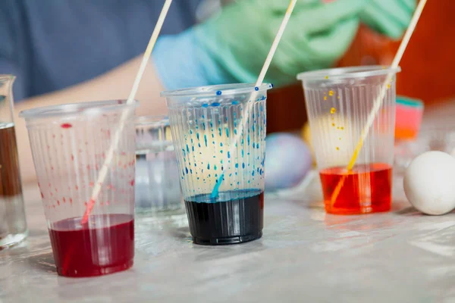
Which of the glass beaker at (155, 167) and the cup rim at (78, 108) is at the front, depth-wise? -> cup rim
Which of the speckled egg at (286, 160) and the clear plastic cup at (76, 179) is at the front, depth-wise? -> clear plastic cup
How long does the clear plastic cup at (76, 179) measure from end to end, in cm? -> 9.9
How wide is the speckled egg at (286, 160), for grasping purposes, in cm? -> 4.4
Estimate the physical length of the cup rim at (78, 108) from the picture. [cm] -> 6.8
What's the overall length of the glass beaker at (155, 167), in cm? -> 7.1
